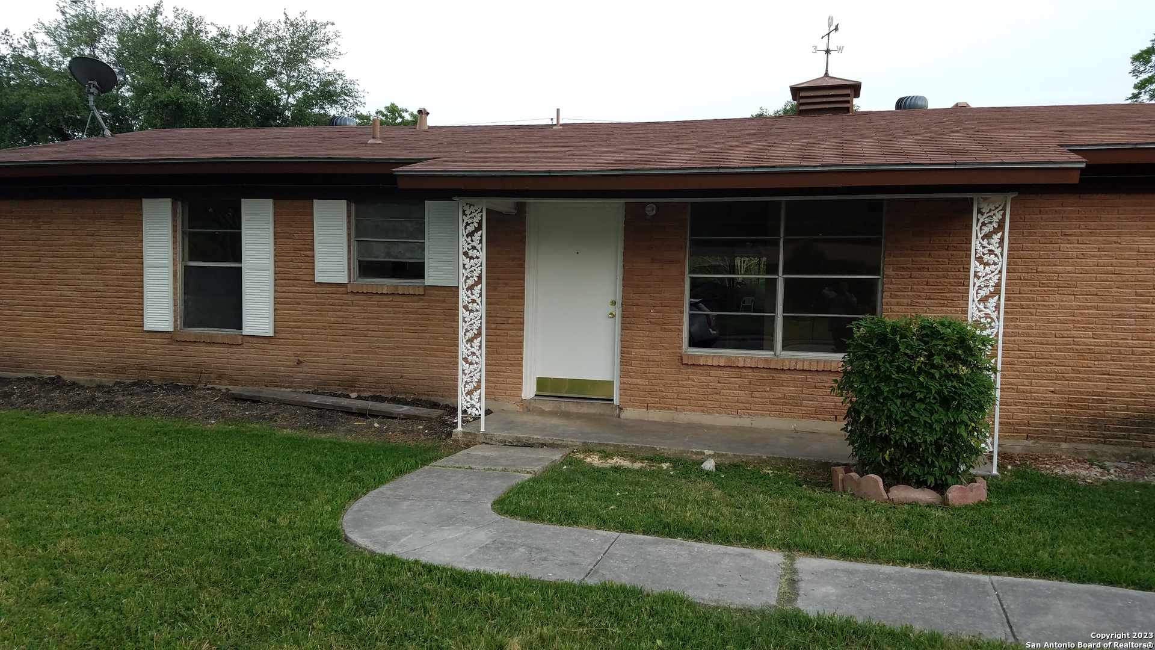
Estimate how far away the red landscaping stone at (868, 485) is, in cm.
588.9
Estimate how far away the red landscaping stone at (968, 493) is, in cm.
575.4
